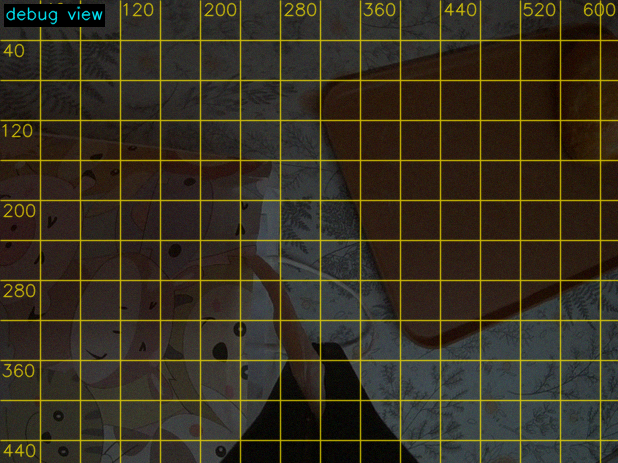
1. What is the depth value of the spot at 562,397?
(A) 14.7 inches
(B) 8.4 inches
A
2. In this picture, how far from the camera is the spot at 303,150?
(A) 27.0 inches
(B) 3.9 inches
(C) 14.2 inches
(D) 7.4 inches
C
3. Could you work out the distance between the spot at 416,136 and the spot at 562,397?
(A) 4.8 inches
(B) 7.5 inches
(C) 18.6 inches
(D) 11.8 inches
D
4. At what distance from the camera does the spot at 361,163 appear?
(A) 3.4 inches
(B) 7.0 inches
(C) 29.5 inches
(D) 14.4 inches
D
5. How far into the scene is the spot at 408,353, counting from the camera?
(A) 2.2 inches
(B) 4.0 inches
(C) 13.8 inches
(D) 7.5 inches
C
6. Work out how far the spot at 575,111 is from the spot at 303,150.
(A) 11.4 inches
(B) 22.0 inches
A
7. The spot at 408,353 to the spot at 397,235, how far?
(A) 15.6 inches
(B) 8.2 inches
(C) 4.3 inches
C
